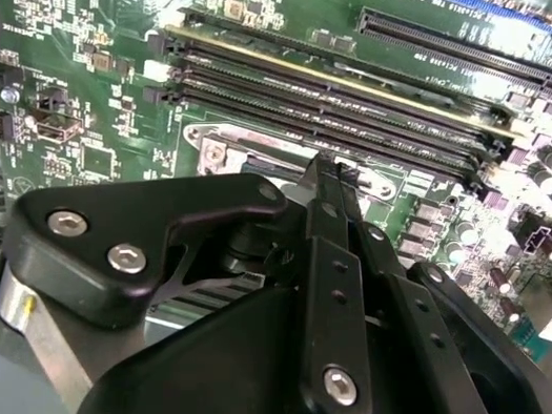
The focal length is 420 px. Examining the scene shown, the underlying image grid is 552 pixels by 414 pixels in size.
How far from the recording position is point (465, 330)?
0.329 ft

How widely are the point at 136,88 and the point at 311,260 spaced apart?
139 mm

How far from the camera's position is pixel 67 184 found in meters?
0.227

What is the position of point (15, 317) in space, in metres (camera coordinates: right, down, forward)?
(-0.047, 0.020, 0.076)

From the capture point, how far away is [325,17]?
0.539 feet

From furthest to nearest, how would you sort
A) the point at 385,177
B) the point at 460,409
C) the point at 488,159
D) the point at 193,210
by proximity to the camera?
the point at 385,177
the point at 488,159
the point at 193,210
the point at 460,409

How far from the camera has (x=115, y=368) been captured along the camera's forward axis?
0.197 ft

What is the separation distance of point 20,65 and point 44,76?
11 millimetres

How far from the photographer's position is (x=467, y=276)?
213mm

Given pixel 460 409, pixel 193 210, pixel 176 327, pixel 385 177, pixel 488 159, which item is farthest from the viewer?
pixel 176 327

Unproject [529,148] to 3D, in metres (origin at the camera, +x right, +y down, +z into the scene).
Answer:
(0.111, -0.026, 0.177)

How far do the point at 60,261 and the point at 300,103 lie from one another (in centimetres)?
13.1

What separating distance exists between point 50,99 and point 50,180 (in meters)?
0.048

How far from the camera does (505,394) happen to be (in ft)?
0.289

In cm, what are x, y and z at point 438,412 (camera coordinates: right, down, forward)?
(2.6, 3.3, 6.5)

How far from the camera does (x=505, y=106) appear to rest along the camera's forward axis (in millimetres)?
170

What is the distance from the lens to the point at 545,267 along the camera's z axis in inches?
8.06

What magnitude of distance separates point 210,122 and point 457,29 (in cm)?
11.0

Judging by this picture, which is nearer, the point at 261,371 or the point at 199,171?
the point at 261,371

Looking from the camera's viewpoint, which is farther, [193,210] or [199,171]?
[199,171]

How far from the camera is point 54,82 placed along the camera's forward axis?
19.4 cm

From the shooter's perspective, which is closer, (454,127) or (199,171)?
(454,127)

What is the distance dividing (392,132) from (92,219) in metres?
0.137
